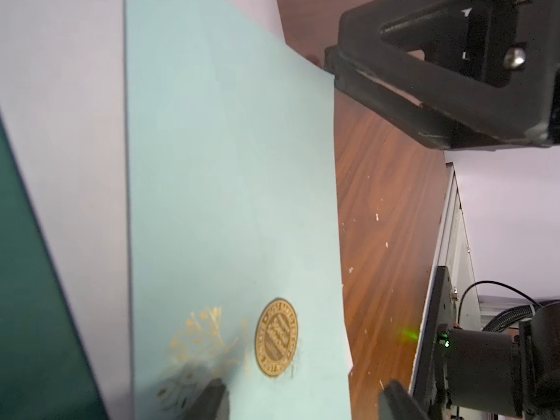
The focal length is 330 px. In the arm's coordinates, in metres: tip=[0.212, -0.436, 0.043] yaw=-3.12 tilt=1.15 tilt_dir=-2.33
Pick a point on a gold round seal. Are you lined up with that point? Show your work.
Gold round seal: at (278, 329)
Going straight down, the gripper lands at: (238, 375)
Gap right in the image ≈ 0.020 m
Gap up in the image ≈ 0.011 m
Image right, in the arm's axes = (cos(yaw), sin(yaw)) = (cos(-3.12), sin(-3.12)) = (-1.000, -0.022)
Image up, in the arm's axes = (-sin(yaw), cos(yaw)) = (0.022, -1.000)
Move = gap right · image right + gap up · image up = 0.020 · (-1.000, -0.022) + 0.011 · (0.022, -1.000) = (-0.020, -0.011) m
Target = tip + move = (0.212, -0.436) + (-0.020, -0.011) = (0.192, -0.447) m
Distance to move = √((-0.020)² + (-0.011)²) = 0.023 m
Lined up (within 0.02 m)? 0.023 ≥ 0.02, so no
